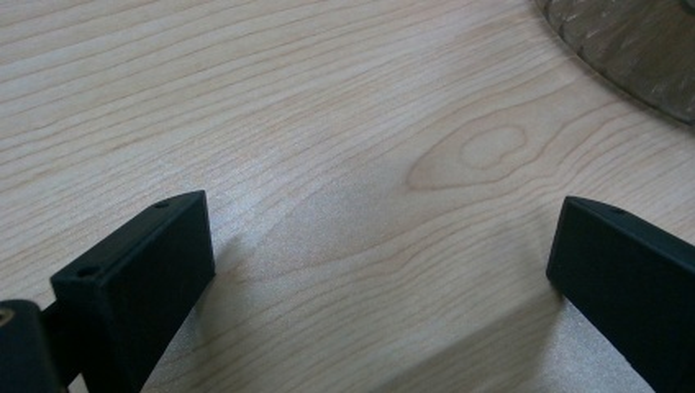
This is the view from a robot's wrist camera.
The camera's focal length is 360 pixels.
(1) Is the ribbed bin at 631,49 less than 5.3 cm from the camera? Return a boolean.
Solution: false
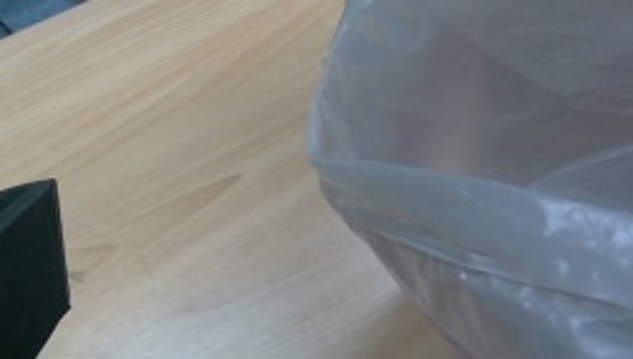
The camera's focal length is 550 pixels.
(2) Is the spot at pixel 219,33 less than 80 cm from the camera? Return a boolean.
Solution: true
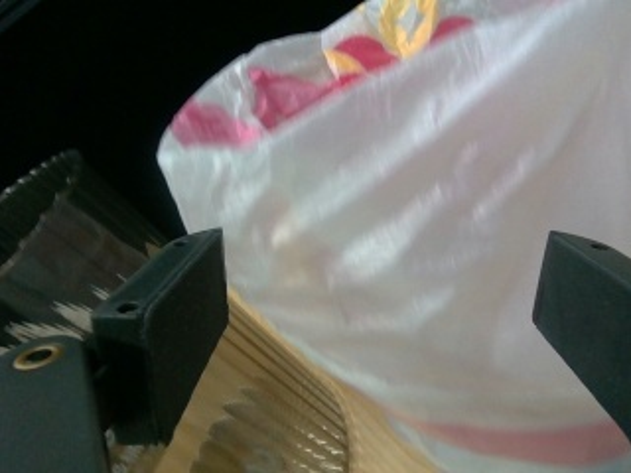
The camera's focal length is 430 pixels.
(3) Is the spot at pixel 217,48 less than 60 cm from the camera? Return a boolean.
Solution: false
